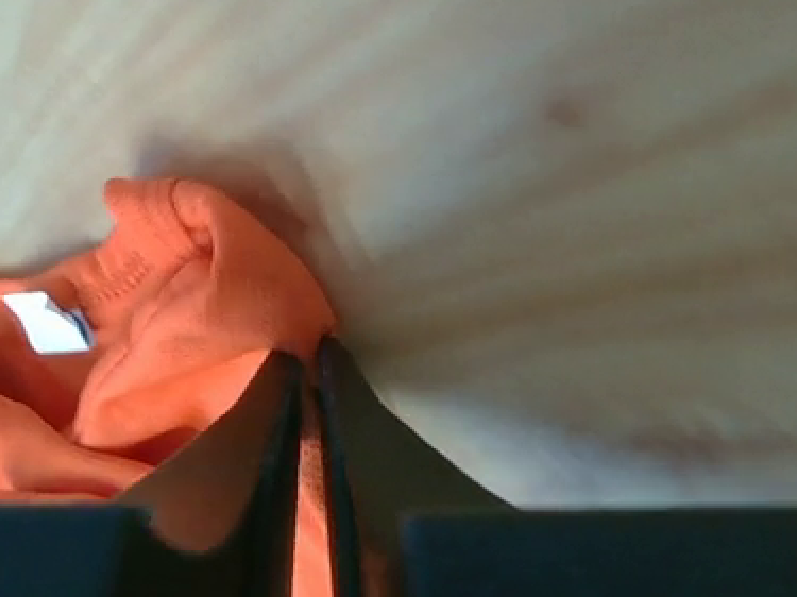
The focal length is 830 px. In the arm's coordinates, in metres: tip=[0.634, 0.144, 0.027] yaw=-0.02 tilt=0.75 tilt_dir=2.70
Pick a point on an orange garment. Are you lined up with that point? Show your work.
Orange garment: pixel (192, 292)
Where the gripper would land if lowered vertically: (324, 343)
Gap right in the image ≈ -0.022 m
Gap up in the image ≈ 0.008 m
Image right, in the arm's axes = (cos(yaw), sin(yaw)) = (cos(-0.02), sin(-0.02)) = (1.000, -0.020)
Image up, in the arm's axes = (-sin(yaw), cos(yaw)) = (0.020, 1.000)
Move = gap right × image right + gap up × image up = -0.022 × (1.000, -0.020) + 0.008 × (0.020, 1.000) = (-0.022, 0.008) m
Goal = tip + move = (0.634, 0.144) + (-0.022, 0.008) = (0.612, 0.152) m
Length of the move = √((-0.022)² + 0.008²) = 0.023 m
Lined up (within 0.02 m)? 0.023 ≥ 0.02, so no
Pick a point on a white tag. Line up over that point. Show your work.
White tag: pixel (56, 330)
Where the gripper would land if lowered vertically: (324, 343)
Gap right in the image ≈ -0.076 m
Gap up in the image ≈ -0.031 m
Image right, in the arm's axes = (cos(yaw), sin(yaw)) = (cos(-0.02), sin(-0.02)) = (1.000, -0.020)
Image up, in the arm's axes = (-sin(yaw), cos(yaw)) = (0.020, 1.000)
Move = gap right × image right + gap up × image up = -0.076 × (1.000, -0.020) + (-0.031) × (0.020, 1.000) = (-0.077, -0.029) m
Goal = tip + move = (0.634, 0.144) + (-0.077, -0.029) = (0.557, 0.115) m
Length of the move = √((-0.077)² + (-0.029)²) = 0.082 m
Lined up already (within 0.02 m)? 0.082 ≥ 0.02, so no
